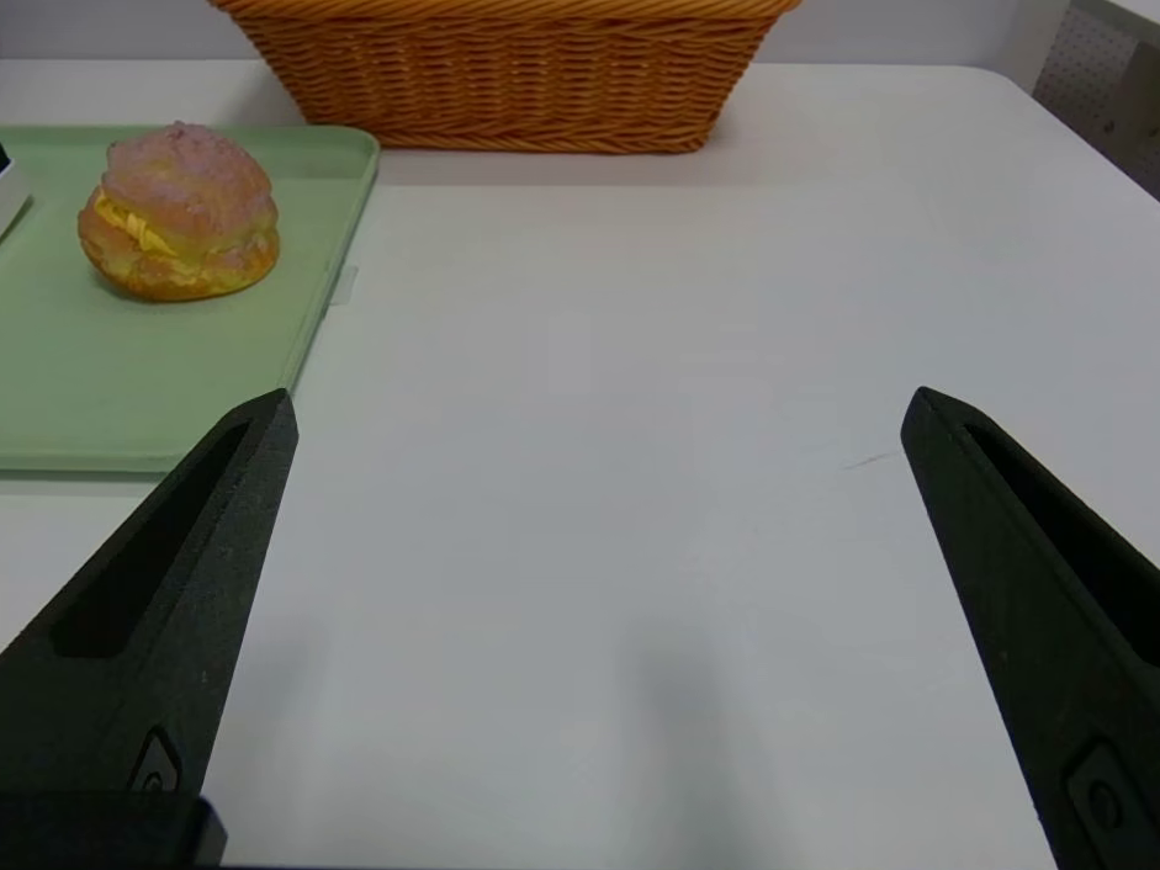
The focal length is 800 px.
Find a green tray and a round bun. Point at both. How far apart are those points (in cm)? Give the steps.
Green tray: pixel (42, 374), depth ≈ 30.1 cm
Round bun: pixel (179, 235), depth ≈ 31.6 cm
Offset in the image plane ≈ 7.2 cm
Depth offset = 31.6 - 30.1 = 1.5 cm
Straight-line distance = √(offset in the image plane² + depth offset²) = √(7.2² + 1.5²) = 7.4 cm
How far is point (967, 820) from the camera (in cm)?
18.0
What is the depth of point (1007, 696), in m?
0.091
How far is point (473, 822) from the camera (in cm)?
18.0
